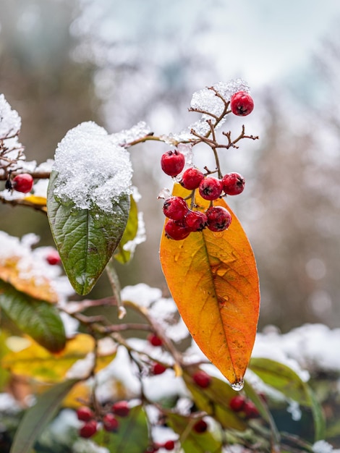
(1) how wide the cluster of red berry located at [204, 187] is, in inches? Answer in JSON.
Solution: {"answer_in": 1}
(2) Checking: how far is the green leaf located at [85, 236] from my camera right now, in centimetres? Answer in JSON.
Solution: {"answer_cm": 18}
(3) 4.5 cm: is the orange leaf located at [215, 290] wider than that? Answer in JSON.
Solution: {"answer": false}
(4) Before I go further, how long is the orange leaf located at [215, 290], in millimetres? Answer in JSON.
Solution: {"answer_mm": 68}
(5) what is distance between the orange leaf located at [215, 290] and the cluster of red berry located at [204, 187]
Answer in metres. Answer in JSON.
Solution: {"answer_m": 0.03}
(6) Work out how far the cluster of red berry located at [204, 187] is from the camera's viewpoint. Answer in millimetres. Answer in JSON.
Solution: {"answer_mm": 195}
